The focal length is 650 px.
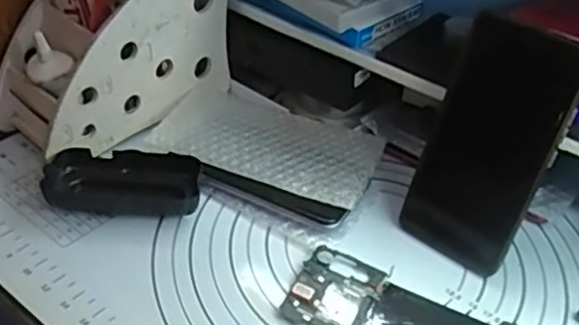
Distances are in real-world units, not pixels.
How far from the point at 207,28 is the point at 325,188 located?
17.4cm

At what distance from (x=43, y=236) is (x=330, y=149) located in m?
0.219

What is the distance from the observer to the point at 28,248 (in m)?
0.434

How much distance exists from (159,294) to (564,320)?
0.841ft

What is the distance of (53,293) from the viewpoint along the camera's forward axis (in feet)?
1.330

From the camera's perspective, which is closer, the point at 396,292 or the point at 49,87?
the point at 396,292

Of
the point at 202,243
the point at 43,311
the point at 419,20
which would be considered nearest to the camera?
the point at 43,311

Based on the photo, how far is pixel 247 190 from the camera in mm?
476

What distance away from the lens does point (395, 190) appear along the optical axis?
19.91 inches

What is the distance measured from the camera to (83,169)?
481mm

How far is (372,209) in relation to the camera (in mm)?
482

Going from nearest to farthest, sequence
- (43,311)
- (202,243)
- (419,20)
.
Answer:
(43,311)
(202,243)
(419,20)

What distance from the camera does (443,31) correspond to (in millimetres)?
497

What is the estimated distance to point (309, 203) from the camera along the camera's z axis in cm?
46.3

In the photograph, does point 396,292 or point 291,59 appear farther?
point 291,59

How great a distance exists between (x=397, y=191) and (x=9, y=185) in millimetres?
293

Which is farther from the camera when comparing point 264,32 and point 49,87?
point 264,32

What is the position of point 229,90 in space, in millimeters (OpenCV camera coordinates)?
(-54, -64, 574)

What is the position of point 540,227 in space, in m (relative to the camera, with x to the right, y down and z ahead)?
(0.182, 0.047, 0.473)

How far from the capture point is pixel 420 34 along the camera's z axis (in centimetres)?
50.0

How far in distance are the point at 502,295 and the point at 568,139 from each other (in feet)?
0.357

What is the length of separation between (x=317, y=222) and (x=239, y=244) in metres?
0.058

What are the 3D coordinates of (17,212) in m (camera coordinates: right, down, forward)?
(-0.195, 0.036, 0.459)
